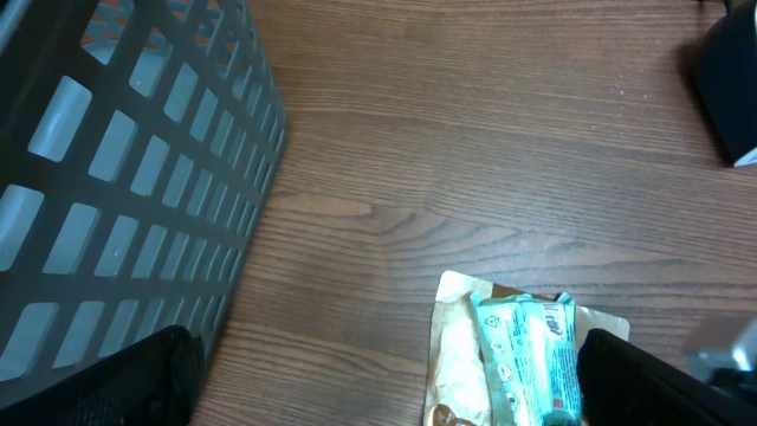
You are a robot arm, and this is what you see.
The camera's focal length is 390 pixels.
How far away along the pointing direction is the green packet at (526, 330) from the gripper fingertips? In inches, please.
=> 5.7 inches
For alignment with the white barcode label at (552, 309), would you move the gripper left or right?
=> Right
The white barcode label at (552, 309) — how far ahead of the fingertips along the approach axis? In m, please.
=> 0.161 meters
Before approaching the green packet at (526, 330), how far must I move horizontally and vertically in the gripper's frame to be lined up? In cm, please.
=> 10.9 centimeters to the right and 13.0 centimeters down
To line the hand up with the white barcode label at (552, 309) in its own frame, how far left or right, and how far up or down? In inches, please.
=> 5.2 inches to the right and 4.8 inches down
